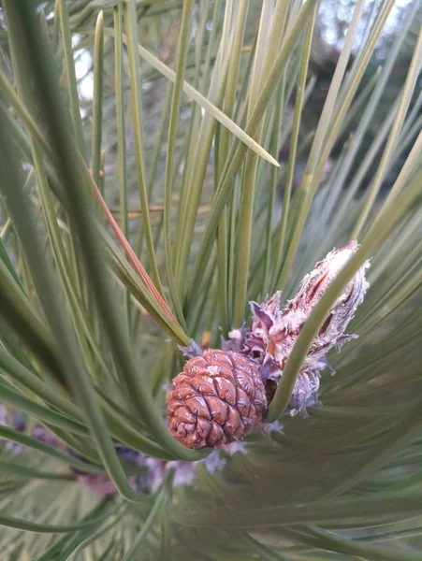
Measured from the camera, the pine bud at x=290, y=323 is 0.09 metres away.
